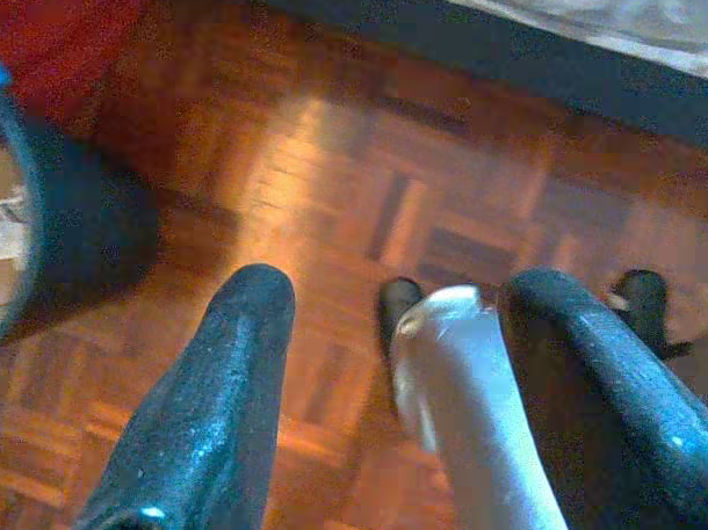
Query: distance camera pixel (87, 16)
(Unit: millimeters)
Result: Approximately 547 millimeters.
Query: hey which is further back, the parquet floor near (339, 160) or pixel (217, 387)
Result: The parquet floor near (339, 160) is more distant.
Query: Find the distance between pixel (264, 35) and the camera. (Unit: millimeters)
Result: About 656 millimeters.
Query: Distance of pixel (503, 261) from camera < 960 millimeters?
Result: Yes
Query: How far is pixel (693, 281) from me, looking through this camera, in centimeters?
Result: It's roughly 63.0 centimeters from the lens.
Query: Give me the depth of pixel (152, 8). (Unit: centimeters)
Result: 66.1 centimeters.
